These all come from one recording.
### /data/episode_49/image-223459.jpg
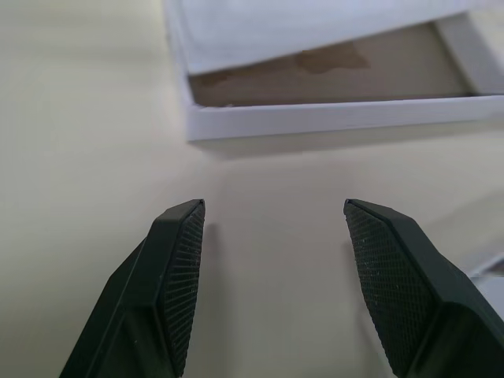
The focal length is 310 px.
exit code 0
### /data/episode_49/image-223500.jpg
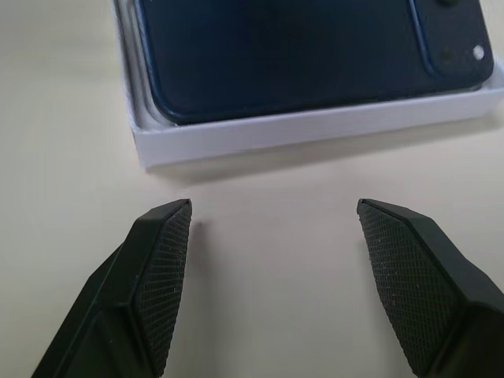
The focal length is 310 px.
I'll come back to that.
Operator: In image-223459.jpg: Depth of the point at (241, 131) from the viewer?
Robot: The point at (241, 131) appears at a camera distance of 5.1 inches.
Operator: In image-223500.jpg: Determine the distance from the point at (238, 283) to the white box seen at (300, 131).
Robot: The point at (238, 283) and the white box seen at (300, 131) sit about 2.5 inches from each other.
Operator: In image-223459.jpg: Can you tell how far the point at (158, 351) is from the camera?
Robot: The depth of the point at (158, 351) is 2.5 inches.
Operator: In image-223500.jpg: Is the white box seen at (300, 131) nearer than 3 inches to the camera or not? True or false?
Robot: False
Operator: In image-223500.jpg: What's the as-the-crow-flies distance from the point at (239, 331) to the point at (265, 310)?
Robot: A string stretched from the point at (239, 331) to the point at (265, 310) would measure 0.4 inches.
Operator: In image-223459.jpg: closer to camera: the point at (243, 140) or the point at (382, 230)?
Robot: The nearer to the camera, of the point at (243, 140) and the point at (382, 230), is the point at (382, 230).
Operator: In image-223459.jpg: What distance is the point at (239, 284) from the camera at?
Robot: The distance from the camera to the point at (239, 284) is 4.2 inches.
